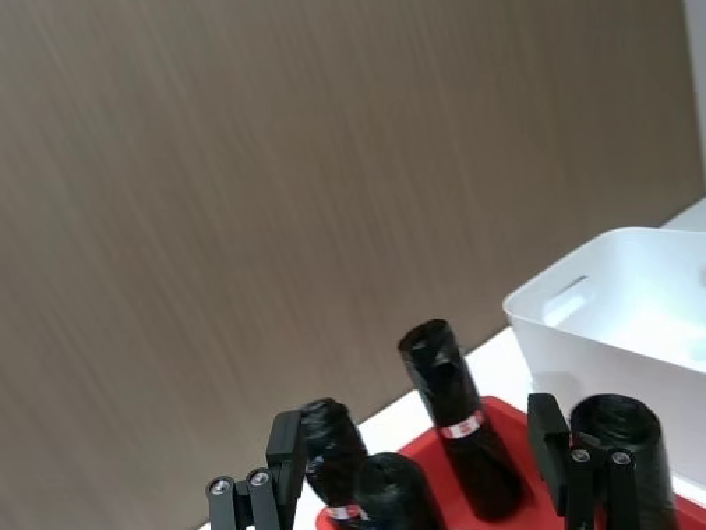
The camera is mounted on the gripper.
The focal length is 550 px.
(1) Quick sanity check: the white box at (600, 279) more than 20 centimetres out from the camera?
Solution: yes
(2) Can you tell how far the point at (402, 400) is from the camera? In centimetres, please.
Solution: roughly 63.4 centimetres
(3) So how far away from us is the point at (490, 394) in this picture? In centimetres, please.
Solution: roughly 58.8 centimetres
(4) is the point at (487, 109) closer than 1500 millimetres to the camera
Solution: yes
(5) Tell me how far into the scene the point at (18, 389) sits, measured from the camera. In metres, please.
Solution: roughly 0.464 metres
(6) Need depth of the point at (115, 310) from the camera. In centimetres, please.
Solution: roughly 48.7 centimetres
